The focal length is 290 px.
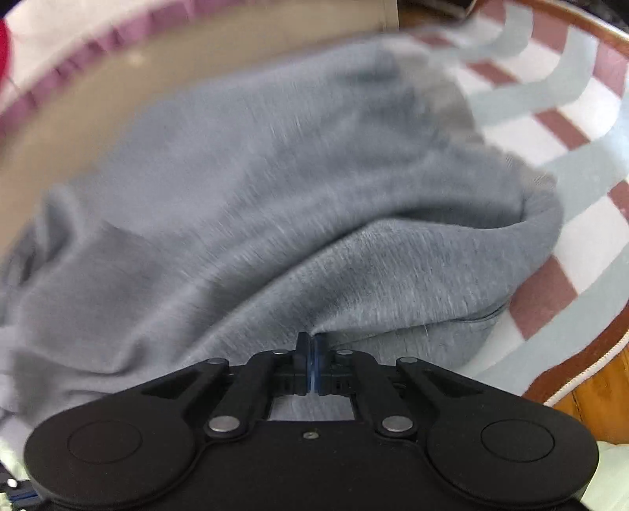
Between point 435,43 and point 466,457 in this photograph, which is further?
point 435,43

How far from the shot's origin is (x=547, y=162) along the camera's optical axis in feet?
0.746

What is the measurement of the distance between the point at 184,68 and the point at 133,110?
10.6cm

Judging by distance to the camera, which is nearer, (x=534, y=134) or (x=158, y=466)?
(x=158, y=466)

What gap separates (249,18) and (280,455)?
494mm

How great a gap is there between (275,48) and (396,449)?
513 millimetres

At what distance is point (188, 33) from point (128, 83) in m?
0.121

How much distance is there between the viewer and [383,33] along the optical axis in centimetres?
40.2

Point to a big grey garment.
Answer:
[275, 204]

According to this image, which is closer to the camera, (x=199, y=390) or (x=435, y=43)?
(x=199, y=390)

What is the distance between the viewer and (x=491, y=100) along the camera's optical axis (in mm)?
279

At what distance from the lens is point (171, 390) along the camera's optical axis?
7.0cm

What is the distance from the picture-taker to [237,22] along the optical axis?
316mm

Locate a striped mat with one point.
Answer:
(550, 130)

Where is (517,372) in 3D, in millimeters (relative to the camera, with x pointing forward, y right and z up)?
(167, 154, -81)

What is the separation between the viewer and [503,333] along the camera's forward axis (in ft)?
0.598

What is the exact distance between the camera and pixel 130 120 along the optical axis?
36.7 centimetres

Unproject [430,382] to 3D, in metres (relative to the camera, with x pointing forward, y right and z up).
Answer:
(0.071, 0.033, -0.032)

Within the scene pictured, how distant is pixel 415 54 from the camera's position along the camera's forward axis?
349 millimetres
